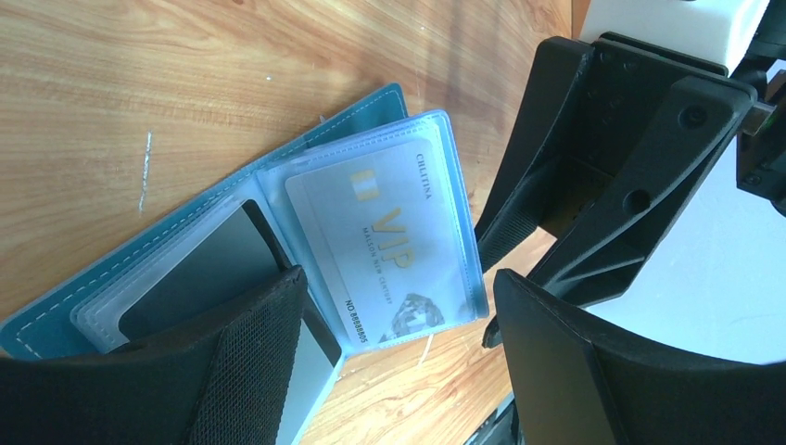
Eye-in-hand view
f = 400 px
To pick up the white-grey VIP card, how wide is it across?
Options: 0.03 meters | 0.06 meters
0.06 meters
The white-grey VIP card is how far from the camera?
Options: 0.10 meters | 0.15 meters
0.15 meters
